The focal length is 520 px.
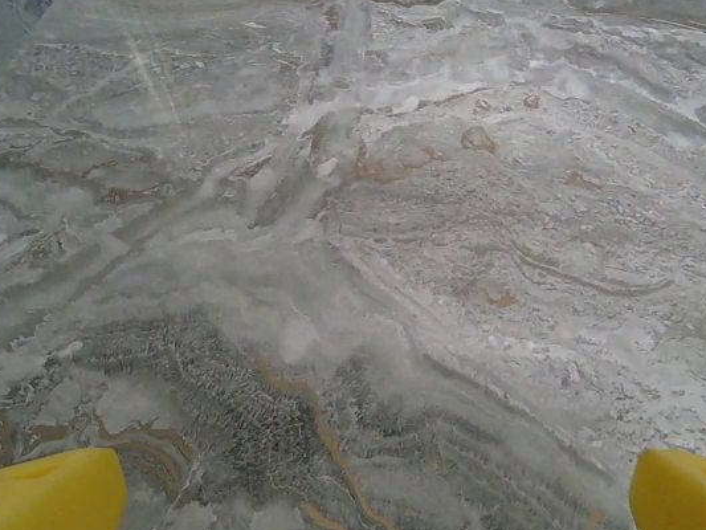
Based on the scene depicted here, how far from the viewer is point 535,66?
0.233m

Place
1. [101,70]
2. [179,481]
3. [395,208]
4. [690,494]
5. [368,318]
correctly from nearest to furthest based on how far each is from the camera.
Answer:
[690,494] → [179,481] → [368,318] → [395,208] → [101,70]

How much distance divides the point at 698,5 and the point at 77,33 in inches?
12.43

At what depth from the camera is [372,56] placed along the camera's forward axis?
0.247 meters

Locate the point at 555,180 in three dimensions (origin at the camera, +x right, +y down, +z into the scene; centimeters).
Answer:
(7.6, -3.1, 19.3)

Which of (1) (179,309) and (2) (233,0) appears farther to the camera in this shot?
(2) (233,0)

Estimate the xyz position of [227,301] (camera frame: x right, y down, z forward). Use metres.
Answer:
(-0.042, 0.012, 0.173)

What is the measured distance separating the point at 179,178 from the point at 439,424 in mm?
138

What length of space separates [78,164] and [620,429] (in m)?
0.221

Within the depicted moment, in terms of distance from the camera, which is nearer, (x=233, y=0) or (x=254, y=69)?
(x=254, y=69)

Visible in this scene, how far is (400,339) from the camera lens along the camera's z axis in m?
0.159

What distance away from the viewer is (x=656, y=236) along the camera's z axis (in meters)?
0.174

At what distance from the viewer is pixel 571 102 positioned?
21.8 cm

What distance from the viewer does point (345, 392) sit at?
15.1 centimetres

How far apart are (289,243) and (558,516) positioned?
0.118 metres

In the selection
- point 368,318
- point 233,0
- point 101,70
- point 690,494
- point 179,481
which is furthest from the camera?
point 233,0

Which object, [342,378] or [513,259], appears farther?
[513,259]

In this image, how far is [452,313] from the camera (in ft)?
0.536

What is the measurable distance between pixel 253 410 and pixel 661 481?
105 mm

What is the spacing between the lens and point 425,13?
10.46 inches

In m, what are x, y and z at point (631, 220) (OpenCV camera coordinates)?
(0.098, -0.016, 0.179)

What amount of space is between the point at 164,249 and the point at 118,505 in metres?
0.110

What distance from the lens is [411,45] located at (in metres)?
0.250
